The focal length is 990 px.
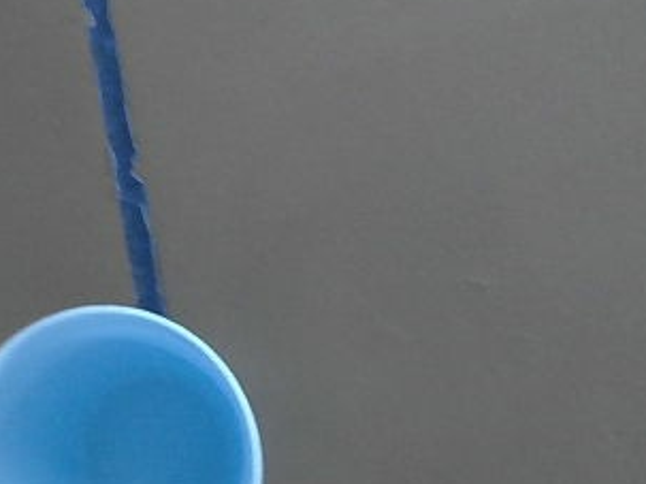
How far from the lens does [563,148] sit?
1.103ft

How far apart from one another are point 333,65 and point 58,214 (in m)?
0.11

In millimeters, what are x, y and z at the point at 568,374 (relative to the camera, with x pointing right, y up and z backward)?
(77, -42, -325)

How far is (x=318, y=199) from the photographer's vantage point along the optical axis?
1.091 feet

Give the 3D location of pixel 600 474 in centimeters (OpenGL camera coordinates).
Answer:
(8.5, -7.2, -32.0)

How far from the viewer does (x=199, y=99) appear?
1.107 feet

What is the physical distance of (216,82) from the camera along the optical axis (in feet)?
1.11

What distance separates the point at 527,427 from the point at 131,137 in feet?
0.53

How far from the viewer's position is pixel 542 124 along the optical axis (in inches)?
13.29

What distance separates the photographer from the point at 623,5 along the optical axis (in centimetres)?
34.4

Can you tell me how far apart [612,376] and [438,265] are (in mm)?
64

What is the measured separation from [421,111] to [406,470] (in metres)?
0.12

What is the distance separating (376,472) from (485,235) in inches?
3.32

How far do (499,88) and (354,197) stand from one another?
0.06m

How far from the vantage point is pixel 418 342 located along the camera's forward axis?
326mm

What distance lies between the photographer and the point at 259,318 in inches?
12.85

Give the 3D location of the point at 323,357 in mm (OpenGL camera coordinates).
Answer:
(0, -38, -325)

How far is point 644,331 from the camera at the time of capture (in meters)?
0.33
